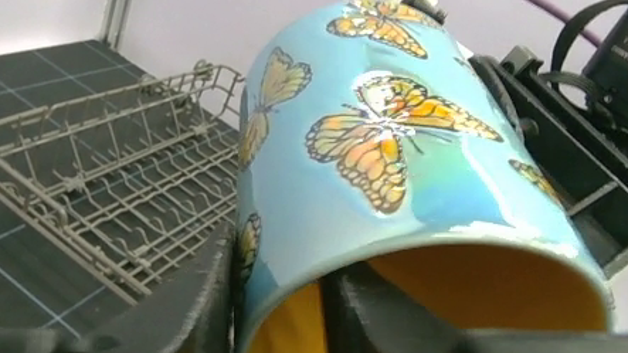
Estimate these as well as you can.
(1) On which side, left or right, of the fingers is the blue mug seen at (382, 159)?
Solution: right
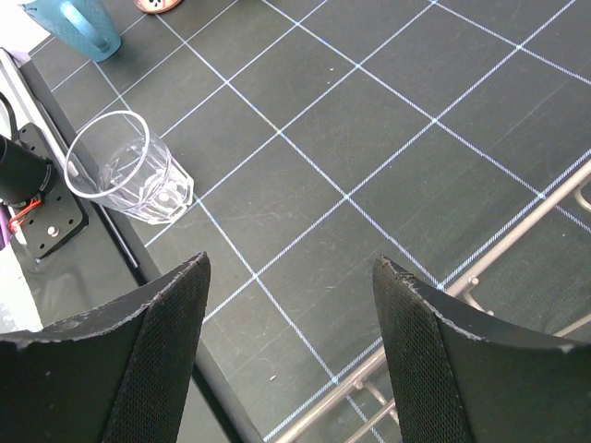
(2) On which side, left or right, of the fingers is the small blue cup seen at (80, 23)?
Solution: left
